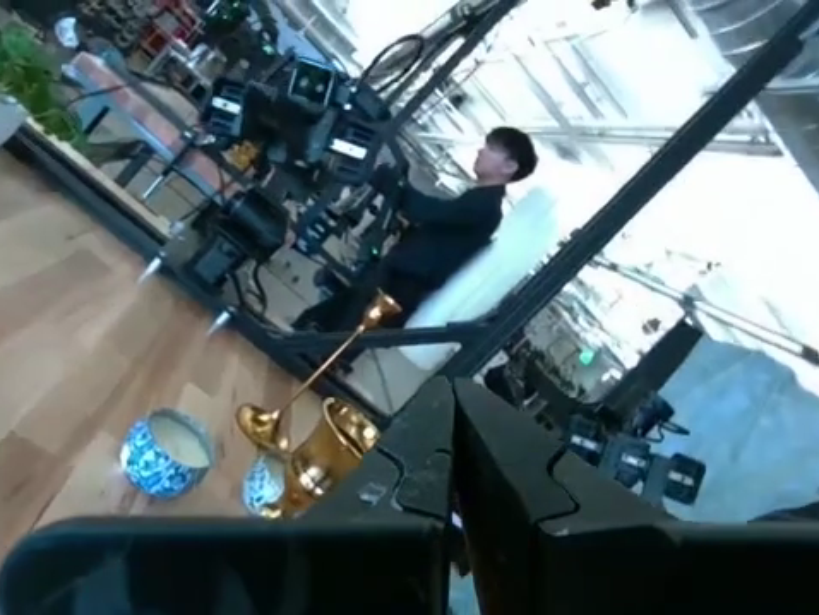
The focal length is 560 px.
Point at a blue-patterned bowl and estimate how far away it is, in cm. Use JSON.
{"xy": [168, 456], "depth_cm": 37.7}
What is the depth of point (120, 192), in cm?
78.9
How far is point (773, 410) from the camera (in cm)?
199.2
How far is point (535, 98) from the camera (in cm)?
356.5
